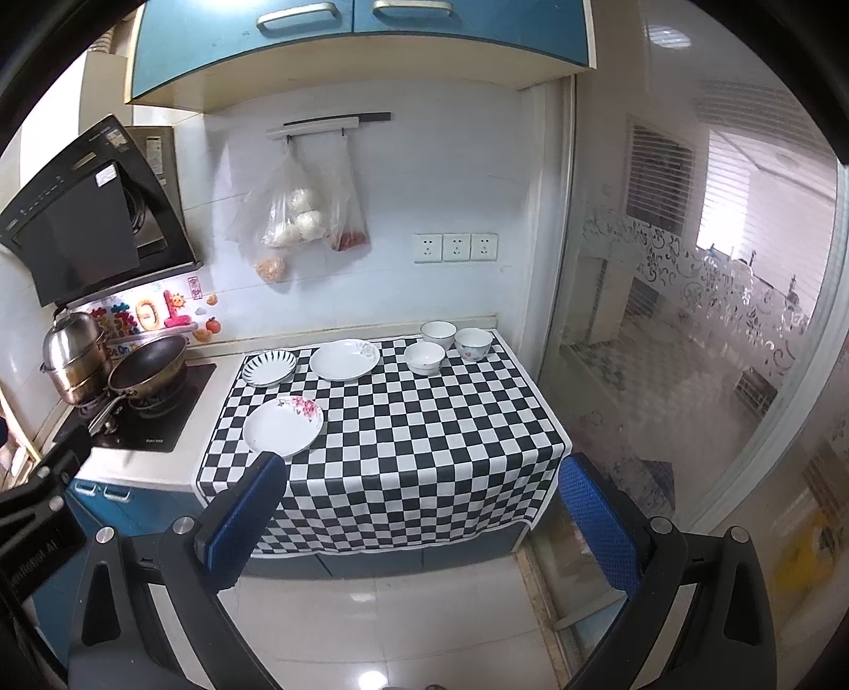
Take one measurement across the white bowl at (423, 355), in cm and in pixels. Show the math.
Actual size ≈ 12.9 cm
Edge pixels: (404, 354), (441, 361)
Apparent size = √((441 − 404)² + (361 − 354)²) = 38 px
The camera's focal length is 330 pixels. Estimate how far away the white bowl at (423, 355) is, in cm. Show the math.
Distance = focal length × actual size / apparent size = 330 × 12.9 / 38 = 112.0 cm
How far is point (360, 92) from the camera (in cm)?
73.1
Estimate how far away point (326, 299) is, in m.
1.105
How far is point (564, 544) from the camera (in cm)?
95.5
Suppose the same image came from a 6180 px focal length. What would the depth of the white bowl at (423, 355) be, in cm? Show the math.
Distance = focal length × actual size / apparent size = 6180 × 12.9 / 38 = 2097.9 cm
